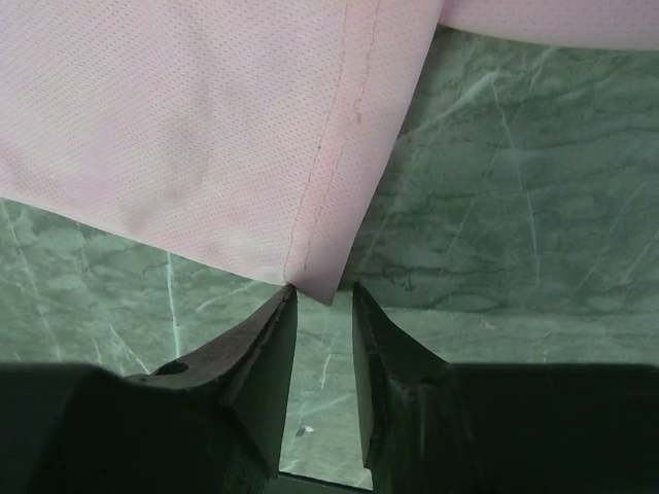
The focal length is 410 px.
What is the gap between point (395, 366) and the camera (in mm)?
76

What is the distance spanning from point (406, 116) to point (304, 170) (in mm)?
34

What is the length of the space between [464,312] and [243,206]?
85 mm

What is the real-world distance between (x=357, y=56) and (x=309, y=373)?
145mm

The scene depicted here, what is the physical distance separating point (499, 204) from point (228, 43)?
0.277 ft

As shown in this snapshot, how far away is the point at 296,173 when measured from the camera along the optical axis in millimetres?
122

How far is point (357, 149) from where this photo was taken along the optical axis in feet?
0.361

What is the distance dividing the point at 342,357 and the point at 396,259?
65 mm

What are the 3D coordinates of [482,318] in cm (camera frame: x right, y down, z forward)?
(5.1, 2.6, 14.3)

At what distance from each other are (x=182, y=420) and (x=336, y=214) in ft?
0.279

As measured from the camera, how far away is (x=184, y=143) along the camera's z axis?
0.414 ft

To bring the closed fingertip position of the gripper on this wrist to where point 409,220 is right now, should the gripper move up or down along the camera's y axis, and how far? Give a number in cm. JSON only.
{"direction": "up", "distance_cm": 2.6}

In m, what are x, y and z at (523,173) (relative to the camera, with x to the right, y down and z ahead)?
(0.049, -0.019, 0.106)

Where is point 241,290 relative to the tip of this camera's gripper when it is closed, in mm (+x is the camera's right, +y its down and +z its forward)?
(-34, 0, 16)

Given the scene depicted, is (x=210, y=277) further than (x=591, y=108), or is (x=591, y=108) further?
(x=210, y=277)

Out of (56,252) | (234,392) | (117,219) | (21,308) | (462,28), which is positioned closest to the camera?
(234,392)

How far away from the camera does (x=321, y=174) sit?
11.9 cm

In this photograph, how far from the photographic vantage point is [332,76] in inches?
3.99

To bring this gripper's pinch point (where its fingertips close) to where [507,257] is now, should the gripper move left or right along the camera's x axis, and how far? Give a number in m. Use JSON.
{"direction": "right", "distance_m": 0.057}

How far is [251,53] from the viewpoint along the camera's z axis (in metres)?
0.103

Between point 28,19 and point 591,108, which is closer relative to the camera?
point 591,108

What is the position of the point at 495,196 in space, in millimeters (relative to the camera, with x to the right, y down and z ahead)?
(44, -14, 112)

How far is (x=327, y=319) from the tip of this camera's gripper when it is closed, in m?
0.019

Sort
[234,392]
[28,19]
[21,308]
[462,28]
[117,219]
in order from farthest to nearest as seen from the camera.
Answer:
[21,308] → [117,219] → [28,19] → [462,28] → [234,392]

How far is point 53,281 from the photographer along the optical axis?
19.8cm

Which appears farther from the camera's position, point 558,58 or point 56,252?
point 56,252

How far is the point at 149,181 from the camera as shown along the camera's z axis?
139 millimetres
